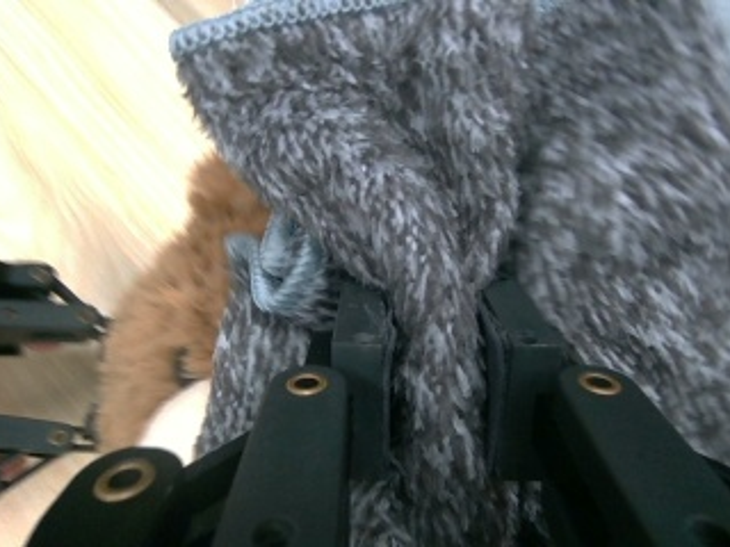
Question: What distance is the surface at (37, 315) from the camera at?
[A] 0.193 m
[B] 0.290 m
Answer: A

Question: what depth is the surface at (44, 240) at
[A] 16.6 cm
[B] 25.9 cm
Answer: B

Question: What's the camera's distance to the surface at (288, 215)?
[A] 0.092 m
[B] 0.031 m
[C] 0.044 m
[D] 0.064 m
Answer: A

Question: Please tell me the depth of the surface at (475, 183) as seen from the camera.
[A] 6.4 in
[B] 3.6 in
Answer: B

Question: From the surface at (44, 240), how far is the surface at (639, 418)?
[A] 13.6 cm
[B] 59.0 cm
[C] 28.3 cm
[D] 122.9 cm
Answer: C

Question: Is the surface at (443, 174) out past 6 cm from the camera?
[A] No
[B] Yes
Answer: B

